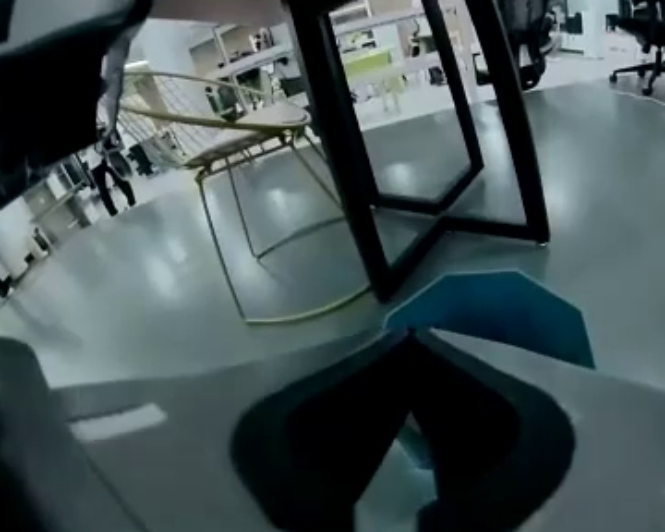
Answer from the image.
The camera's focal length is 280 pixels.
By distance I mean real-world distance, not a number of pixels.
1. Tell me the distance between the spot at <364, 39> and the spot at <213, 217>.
Around 6.07 m.
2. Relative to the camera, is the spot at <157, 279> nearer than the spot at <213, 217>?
yes
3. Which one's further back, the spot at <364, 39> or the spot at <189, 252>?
My answer is the spot at <364, 39>.
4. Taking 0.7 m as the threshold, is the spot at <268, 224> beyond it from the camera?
yes
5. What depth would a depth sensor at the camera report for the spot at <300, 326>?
Roughly 0.78 m from the viewpoint.
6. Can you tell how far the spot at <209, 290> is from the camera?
Estimated at 1.07 m.
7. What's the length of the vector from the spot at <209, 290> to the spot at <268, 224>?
Roughly 0.39 m.
